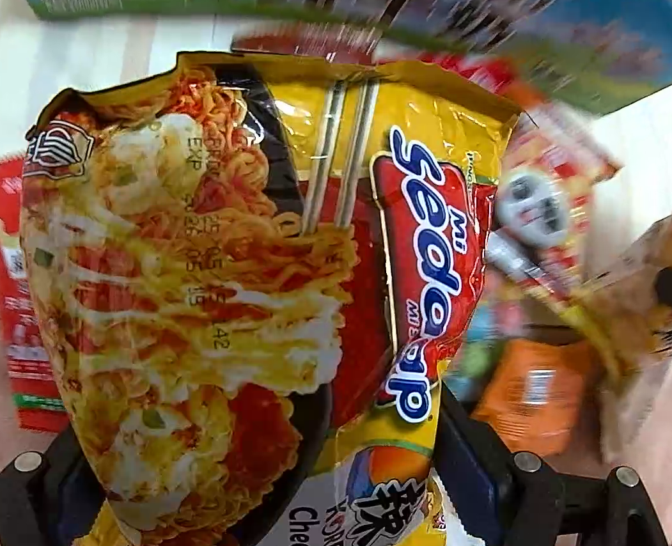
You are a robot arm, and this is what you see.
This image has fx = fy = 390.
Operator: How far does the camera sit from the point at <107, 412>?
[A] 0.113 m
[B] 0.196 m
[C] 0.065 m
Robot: C
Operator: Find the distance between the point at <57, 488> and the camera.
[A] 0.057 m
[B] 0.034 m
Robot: A
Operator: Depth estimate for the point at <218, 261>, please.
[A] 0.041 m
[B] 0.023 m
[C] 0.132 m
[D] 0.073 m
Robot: D
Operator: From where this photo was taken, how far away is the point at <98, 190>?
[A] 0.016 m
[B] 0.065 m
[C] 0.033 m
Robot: B
